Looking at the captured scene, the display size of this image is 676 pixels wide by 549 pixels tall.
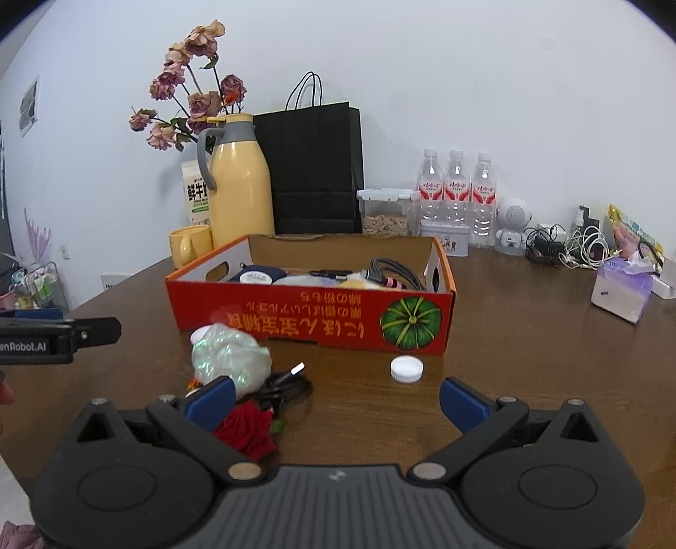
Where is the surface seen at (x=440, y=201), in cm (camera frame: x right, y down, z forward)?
(22.8, -23.3, 65.7)

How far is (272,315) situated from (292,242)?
0.768 feet

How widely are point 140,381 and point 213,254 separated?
22.8cm

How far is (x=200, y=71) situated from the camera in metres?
0.69

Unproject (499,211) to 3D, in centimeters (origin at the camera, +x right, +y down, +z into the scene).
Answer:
(36.7, -21.5, 63.1)

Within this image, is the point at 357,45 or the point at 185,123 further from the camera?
the point at 185,123

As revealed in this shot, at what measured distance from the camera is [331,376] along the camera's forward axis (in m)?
0.29

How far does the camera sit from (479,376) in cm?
27.2

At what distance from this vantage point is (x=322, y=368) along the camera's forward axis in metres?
0.30

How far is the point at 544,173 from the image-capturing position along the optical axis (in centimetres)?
59.4

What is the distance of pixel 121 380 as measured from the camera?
274 millimetres

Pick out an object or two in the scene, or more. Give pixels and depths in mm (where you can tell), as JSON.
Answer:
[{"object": "red flower", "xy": [247, 431], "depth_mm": 190}, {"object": "smaller cap", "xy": [407, 368], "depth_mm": 277}, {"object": "red box", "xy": [312, 321], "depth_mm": 317}, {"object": "coiled cable", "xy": [391, 273]}, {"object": "black cable", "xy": [287, 387]}]

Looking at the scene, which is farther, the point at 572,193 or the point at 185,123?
the point at 185,123

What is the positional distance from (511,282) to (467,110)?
42.9 centimetres

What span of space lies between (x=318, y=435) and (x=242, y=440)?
62 millimetres

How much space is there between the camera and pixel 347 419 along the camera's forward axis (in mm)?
236

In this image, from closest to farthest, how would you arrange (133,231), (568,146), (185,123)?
1. (568,146)
2. (185,123)
3. (133,231)

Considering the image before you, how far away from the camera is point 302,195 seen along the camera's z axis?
678 mm
